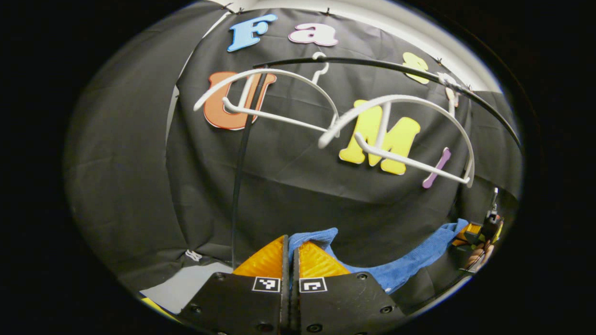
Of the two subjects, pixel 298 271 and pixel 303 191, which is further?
pixel 303 191

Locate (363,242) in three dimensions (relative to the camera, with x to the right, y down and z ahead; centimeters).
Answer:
(38.7, 49.7, 74.6)

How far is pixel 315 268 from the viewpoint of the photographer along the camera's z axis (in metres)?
0.08

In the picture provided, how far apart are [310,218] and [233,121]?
0.57 metres

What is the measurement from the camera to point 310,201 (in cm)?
63.1

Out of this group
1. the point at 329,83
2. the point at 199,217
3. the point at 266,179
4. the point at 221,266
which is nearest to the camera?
the point at 329,83

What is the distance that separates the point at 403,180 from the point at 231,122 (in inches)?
31.27

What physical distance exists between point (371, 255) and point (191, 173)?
4.089ft

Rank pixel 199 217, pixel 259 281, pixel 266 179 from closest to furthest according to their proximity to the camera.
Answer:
1. pixel 259 281
2. pixel 266 179
3. pixel 199 217

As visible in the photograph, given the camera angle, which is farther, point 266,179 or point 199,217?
point 199,217

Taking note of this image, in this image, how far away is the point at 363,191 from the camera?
614mm

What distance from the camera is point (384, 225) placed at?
0.69 m

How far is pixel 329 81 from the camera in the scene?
0.48 metres

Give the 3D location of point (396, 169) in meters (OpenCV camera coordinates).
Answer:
(0.428, 0.007, 0.571)

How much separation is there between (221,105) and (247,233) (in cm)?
71.1

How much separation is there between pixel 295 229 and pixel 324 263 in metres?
0.66

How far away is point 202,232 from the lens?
0.73 meters

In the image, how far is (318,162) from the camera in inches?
22.77

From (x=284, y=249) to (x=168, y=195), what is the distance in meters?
0.78

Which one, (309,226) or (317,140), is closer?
(317,140)

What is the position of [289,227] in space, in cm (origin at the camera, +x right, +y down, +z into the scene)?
(-3.9, 33.1, 68.7)

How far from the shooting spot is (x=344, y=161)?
0.57 meters

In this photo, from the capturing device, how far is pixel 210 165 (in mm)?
586
